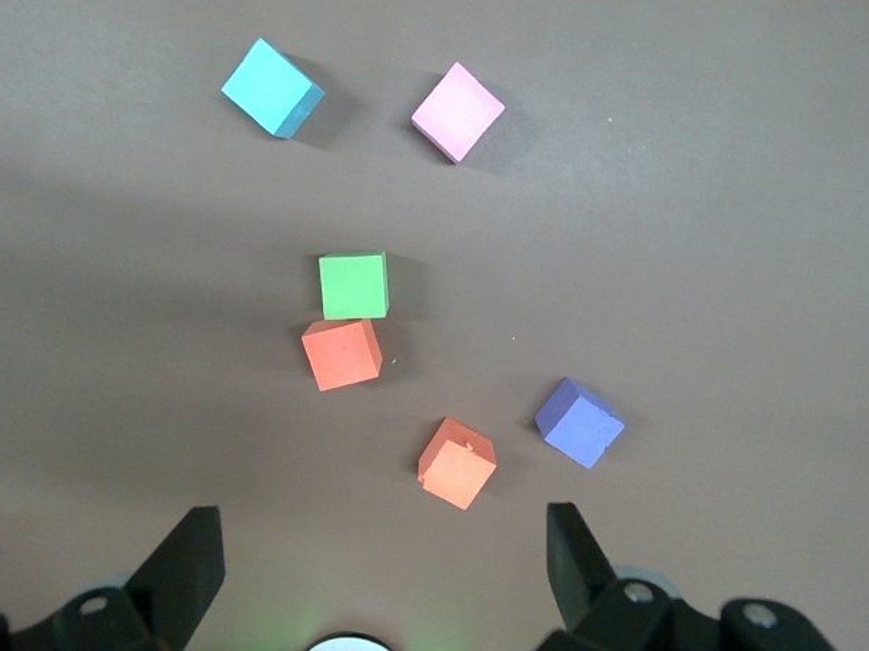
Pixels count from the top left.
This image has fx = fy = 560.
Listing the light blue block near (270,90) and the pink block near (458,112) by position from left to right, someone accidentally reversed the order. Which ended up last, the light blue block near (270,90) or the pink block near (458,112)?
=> The light blue block.
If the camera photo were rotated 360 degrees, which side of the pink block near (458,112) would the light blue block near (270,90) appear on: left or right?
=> Left.
